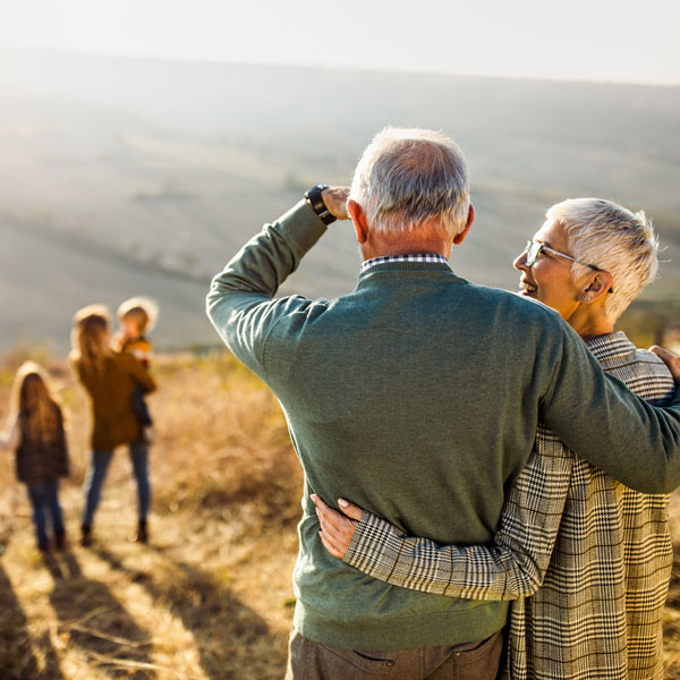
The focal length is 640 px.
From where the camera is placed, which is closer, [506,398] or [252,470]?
[506,398]

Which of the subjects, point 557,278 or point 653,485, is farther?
point 557,278

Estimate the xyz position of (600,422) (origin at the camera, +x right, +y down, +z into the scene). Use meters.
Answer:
(0.49, 0.15, 1.20)

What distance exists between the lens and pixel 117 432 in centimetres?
422

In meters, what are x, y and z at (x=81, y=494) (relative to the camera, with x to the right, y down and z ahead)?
(-2.30, 1.37, 5.67)

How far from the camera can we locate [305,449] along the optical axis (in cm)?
136

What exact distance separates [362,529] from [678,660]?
201 centimetres

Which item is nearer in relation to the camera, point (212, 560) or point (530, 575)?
point (530, 575)

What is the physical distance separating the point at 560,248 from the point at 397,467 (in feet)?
2.28

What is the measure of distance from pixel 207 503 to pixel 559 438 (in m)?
4.03

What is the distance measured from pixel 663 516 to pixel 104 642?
2.85m

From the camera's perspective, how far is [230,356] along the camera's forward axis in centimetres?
741

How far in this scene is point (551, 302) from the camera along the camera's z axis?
156cm

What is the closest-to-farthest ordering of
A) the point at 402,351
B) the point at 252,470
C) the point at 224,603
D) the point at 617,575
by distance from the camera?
the point at 402,351 < the point at 617,575 < the point at 224,603 < the point at 252,470

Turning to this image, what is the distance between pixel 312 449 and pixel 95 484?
351 cm

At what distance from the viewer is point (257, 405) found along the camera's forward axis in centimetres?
541

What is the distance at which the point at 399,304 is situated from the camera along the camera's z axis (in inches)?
47.0

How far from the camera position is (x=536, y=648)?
1.44 m

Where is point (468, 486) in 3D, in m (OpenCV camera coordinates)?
(0.26, 0.29, 1.28)

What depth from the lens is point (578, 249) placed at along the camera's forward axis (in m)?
1.51

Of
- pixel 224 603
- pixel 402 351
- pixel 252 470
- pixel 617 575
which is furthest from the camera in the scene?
pixel 252 470

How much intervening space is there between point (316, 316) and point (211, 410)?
4589mm

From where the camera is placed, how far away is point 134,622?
11.3 ft
